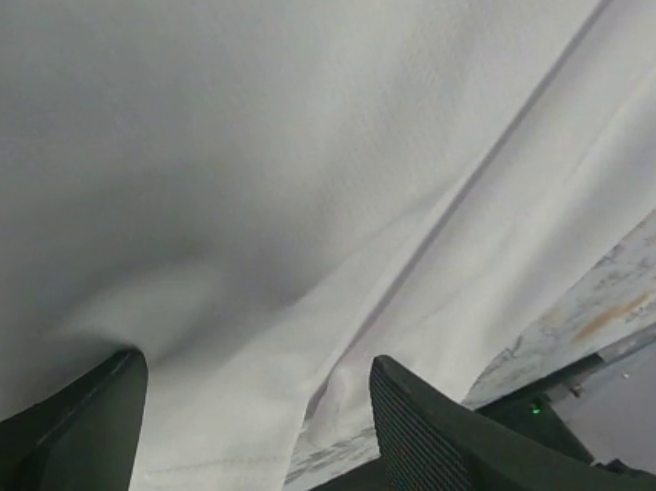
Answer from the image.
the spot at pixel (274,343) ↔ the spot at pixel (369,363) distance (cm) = 6
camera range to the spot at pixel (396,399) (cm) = 12
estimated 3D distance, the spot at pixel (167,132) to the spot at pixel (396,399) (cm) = 7
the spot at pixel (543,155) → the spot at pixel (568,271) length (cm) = 10
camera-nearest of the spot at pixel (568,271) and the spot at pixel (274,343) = spot at pixel (274,343)
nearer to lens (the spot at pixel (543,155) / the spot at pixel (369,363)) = spot at pixel (543,155)
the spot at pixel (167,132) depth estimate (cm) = 10
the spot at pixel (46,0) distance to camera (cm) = 8
